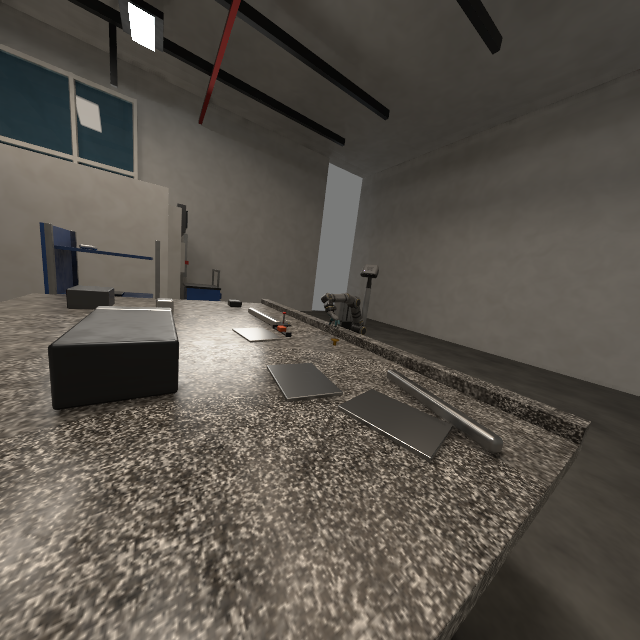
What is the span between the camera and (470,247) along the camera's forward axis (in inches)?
240.95

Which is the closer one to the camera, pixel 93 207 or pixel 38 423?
pixel 38 423

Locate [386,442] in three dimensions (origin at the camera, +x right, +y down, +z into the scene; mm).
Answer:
(183, 336, 652)

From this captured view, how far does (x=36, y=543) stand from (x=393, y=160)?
31.869ft

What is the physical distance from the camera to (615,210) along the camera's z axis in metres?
4.17

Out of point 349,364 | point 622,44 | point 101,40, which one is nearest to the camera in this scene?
point 349,364

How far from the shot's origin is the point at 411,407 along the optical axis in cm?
83.2

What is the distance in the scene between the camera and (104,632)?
0.876ft

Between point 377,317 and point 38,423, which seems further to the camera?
point 377,317

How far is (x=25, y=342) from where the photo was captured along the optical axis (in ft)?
3.31

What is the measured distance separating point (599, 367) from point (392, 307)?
189.46 inches

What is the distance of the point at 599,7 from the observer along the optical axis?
3237 millimetres

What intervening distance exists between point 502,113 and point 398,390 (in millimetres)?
7489

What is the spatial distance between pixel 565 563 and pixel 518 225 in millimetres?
6166

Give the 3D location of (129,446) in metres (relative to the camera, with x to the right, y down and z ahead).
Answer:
(-0.425, 0.282, 0.530)

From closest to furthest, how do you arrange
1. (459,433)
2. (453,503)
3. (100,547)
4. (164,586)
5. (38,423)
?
(164,586) < (100,547) < (453,503) < (38,423) < (459,433)

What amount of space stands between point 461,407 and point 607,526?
163.8cm

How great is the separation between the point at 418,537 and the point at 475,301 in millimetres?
6808

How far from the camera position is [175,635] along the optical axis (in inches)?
10.68

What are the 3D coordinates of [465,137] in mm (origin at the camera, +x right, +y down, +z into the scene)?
(3815, -4785, 6226)

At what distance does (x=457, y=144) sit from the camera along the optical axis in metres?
6.40

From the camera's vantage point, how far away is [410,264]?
24.879 feet

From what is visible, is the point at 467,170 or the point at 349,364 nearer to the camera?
the point at 349,364
